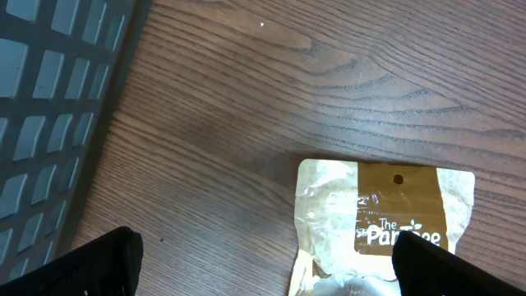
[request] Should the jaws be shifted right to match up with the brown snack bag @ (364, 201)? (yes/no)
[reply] Yes.
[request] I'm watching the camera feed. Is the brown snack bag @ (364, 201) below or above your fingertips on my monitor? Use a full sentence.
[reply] In the photo, the brown snack bag @ (364, 201) is above the fingertips.
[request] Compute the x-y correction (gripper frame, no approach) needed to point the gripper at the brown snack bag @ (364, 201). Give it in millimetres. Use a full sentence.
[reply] It's 73 millimeters right and 46 millimeters down in the gripper's frame.
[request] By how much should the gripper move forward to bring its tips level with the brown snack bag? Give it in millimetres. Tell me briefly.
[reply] Close to 84 millimeters.
